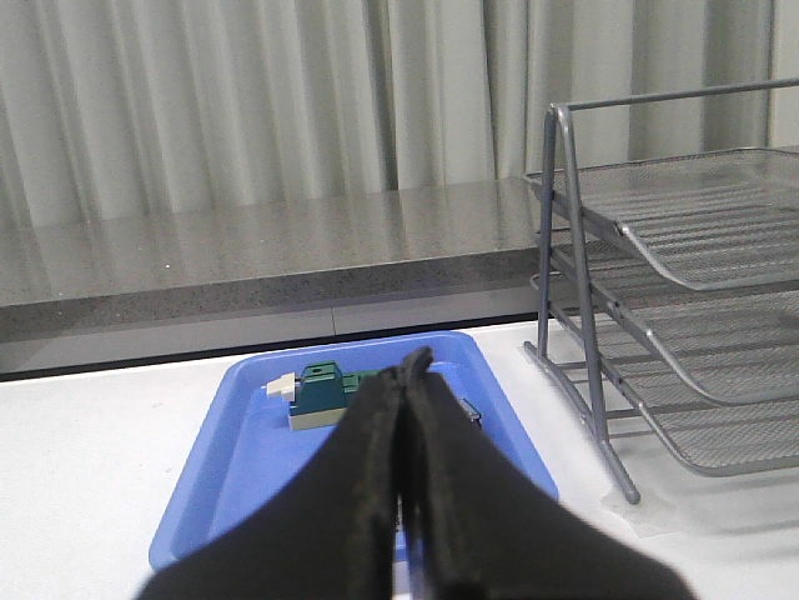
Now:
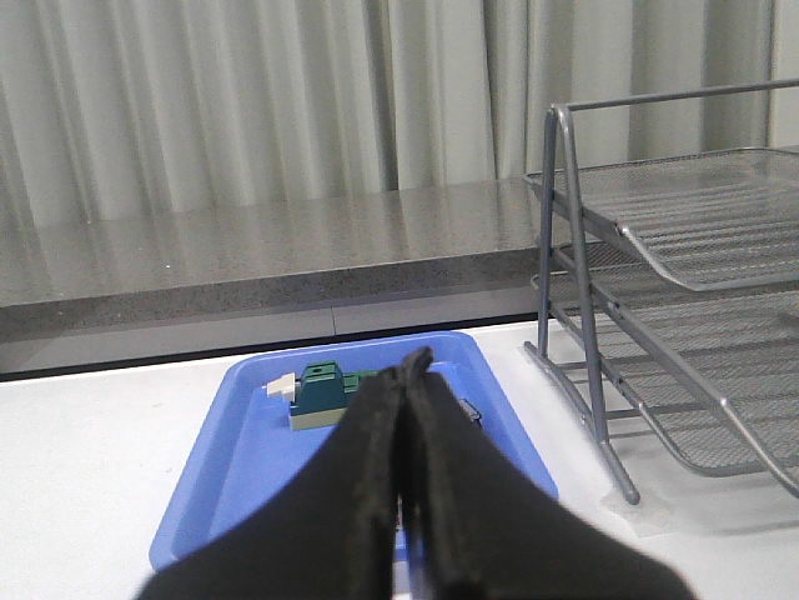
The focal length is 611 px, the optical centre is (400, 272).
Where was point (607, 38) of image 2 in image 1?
[607, 38]
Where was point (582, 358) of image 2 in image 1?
[582, 357]
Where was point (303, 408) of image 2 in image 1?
[303, 408]
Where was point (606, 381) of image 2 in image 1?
[606, 381]
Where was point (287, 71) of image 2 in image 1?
[287, 71]
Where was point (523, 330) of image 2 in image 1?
[523, 330]
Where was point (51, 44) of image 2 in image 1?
[51, 44]
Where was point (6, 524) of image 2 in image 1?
[5, 524]
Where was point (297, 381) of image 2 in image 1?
[297, 381]
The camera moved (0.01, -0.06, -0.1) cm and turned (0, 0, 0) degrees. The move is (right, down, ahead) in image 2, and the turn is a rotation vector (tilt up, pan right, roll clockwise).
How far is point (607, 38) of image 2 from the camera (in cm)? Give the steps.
Match in image 1: (607, 38)
Lens distortion: small
Corrected for the turn = (607, 38) rotated by (0, 0, 0) degrees = (607, 38)
Shift in x = 607 - 607 = 0 px, too small to triangulate
Depth by eye ≈ 124.4 cm
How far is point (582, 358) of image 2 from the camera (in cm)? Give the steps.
Match in image 1: (582, 357)
Lens distortion: small
Corrected for the turn = (582, 357) rotated by (0, 0, 0) degrees = (582, 357)
Shift in y = 357 - 358 = -1 px, too small to triangulate
Depth by eye ≈ 63.1 cm
